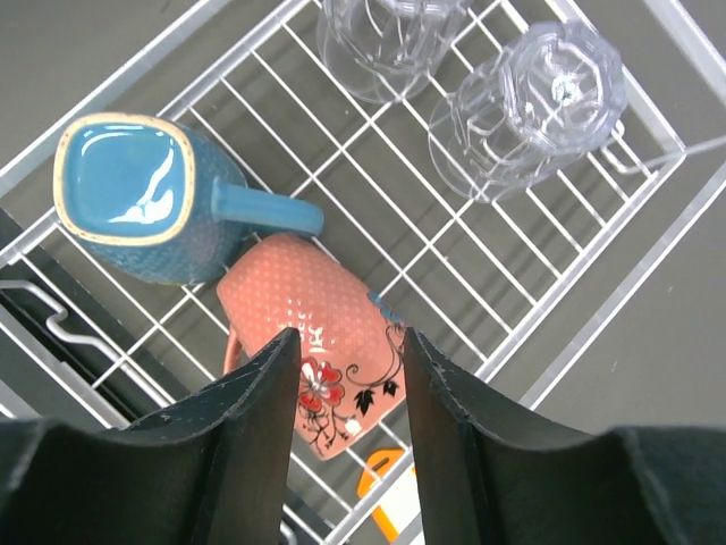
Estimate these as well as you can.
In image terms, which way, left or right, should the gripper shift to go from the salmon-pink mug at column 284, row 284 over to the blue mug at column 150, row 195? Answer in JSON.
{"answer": "left"}
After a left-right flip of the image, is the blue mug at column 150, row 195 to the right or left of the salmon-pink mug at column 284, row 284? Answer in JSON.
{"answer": "right"}
